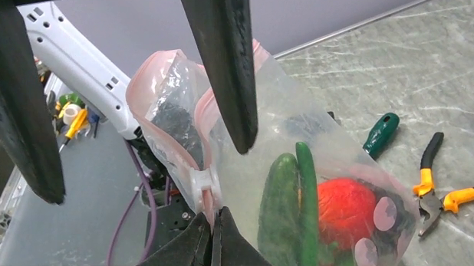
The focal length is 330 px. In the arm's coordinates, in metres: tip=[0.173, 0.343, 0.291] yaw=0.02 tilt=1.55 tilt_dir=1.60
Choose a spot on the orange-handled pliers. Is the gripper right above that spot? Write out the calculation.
Orange-handled pliers: pixel (433, 206)
Where the gripper would land: (215, 212)
Gap right in the picture ≈ 0.140 m
Gap up in the picture ≈ 0.123 m
Picture right, in the arm's axes = (cos(yaw), sin(yaw)) = (cos(0.02), sin(0.02)) = (1.000, 0.020)
Picture up, in the arm's axes = (-sin(yaw), cos(yaw)) = (-0.020, 1.000)
Move = gap right × picture right + gap up × picture up = 0.140 × (1.000, 0.020) + 0.123 × (-0.020, 1.000) = (0.138, 0.126) m
Target = tip + move = (0.173, 0.343) + (0.138, 0.126) = (0.311, 0.469) m
Distance to move = √(0.138² + 0.126²) = 0.187 m
Lined up (within 0.02 m)? 0.187 ≥ 0.02, so no
